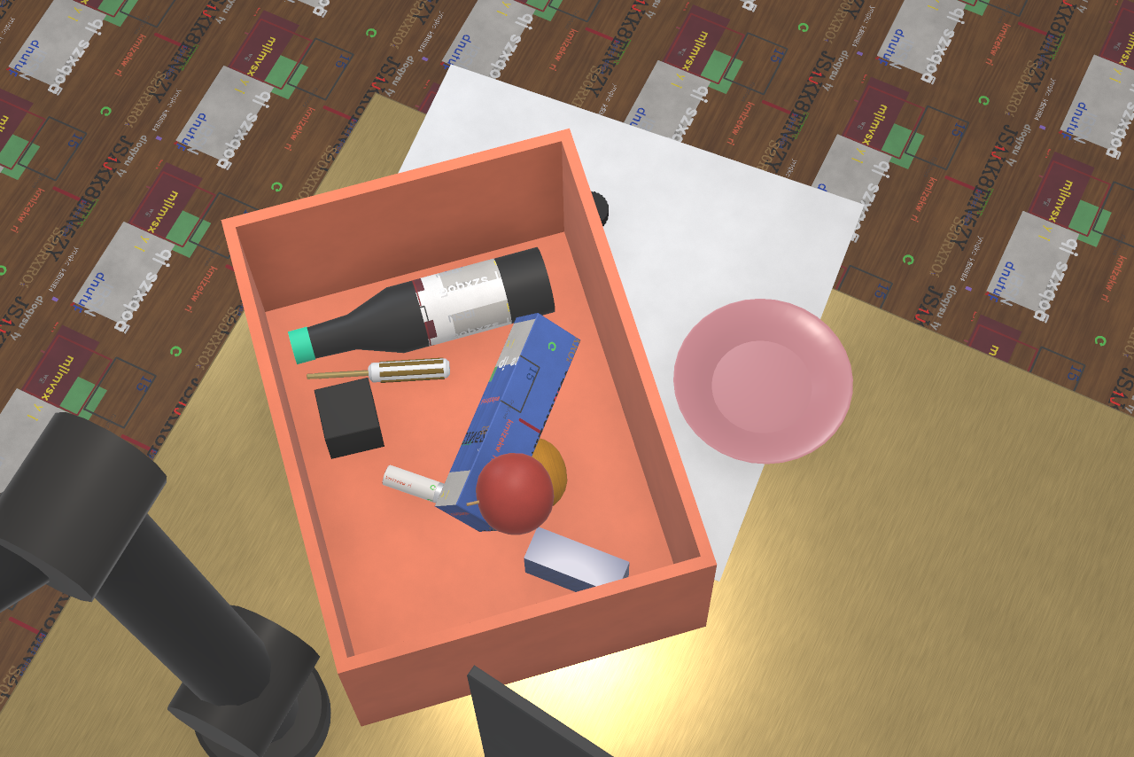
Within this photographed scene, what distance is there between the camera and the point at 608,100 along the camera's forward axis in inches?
118.12

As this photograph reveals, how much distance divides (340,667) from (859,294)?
1.48 metres

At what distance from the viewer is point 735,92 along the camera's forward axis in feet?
9.85

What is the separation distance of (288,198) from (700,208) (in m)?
1.17

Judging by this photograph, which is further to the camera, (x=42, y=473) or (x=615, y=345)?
(x=615, y=345)

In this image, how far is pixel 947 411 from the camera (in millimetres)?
1816

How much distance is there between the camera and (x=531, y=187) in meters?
1.79

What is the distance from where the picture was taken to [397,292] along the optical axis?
1.80 m

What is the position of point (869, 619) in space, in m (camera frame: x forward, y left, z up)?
(1.744, -0.255, -0.203)

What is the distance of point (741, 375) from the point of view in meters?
1.83

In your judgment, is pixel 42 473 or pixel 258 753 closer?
pixel 42 473

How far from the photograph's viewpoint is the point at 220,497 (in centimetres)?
179.3

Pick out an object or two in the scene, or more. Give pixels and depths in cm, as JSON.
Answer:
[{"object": "bottle", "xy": [435, 308], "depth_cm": 179.4}]

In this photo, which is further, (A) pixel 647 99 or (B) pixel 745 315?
(A) pixel 647 99

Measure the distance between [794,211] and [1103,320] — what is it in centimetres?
110.1

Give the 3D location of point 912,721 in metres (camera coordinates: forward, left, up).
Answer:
(1.709, -0.286, -0.283)

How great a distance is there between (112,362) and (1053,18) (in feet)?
4.76

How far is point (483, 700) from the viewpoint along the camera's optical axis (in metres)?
1.32
